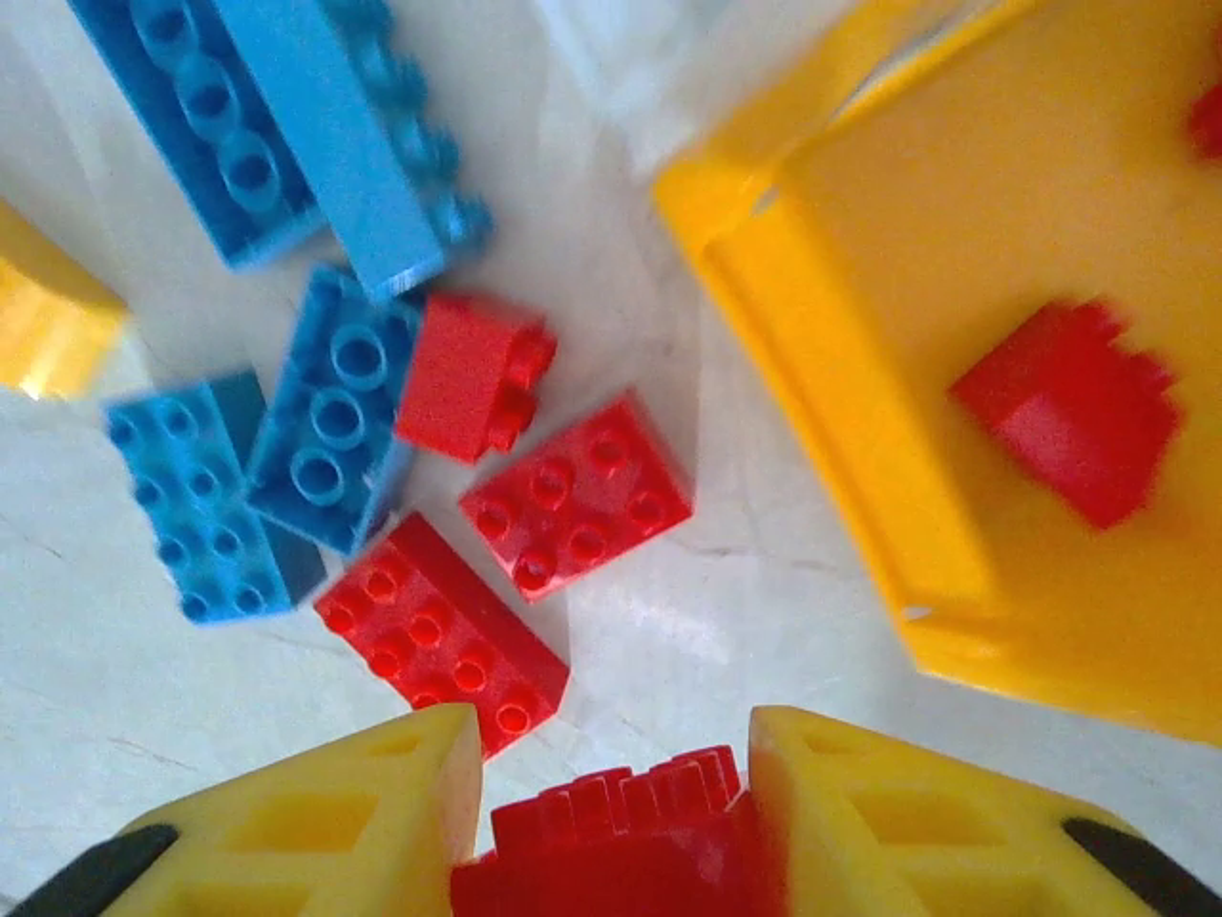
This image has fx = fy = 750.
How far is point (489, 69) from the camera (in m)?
0.167
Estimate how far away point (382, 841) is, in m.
0.061
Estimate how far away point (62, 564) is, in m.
0.226
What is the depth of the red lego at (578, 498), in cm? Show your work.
Real size ≈ 3.2 cm
Opposite edges: (544, 443), (615, 556)
Size in the image = sqrt((615 - 544)^2 + (556 - 443)^2) = 133 px
Distance from the camera = focal length * real size / size in the image = 750 * 3.2 / 133 = 18.0 cm
